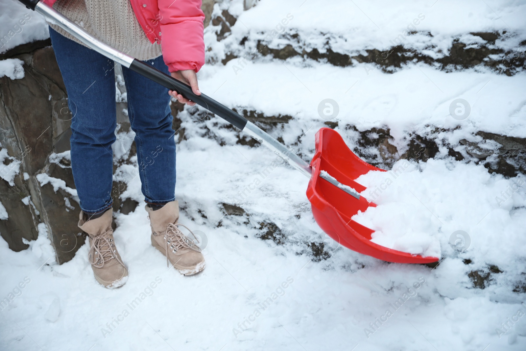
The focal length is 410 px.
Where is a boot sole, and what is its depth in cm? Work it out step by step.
Pixel: (179, 267)
Opposite edges: (151, 245), (199, 272)
Size in pixels = √((199 - 151)² + (272 - 245)²) = 55 px
Actual size ≈ 17.7 cm
Distance = focal length · actual size / size in pixels = 410 · 17.7 / 55 = 131.9 cm
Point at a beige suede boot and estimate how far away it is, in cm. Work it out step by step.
Pixel: (104, 250)
Opposite edges: (81, 210), (115, 287)
Size in pixels = √((115 - 81)² + (287 - 210)²) = 84 px
Actual size ≈ 26.8 cm
Distance = focal length · actual size / size in pixels = 410 · 26.8 / 84 = 130.8 cm
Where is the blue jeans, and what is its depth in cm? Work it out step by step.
Pixel: (103, 126)
Opposite edges: (49, 28), (150, 203)
Size in pixels = √((150 - 49)² + (203 - 28)²) = 202 px
Actual size ≈ 59.7 cm
Distance = focal length · actual size / size in pixels = 410 · 59.7 / 202 = 121.2 cm
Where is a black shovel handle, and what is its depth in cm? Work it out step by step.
Pixel: (188, 93)
Opposite edges: (131, 61), (246, 123)
Size in pixels = √((246 - 131)² + (123 - 61)²) = 131 px
Actual size ≈ 33.6 cm
Distance = focal length · actual size / size in pixels = 410 · 33.6 / 131 = 105.2 cm
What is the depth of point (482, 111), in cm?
134.3
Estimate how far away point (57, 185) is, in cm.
139.1
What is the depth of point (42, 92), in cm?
134.0
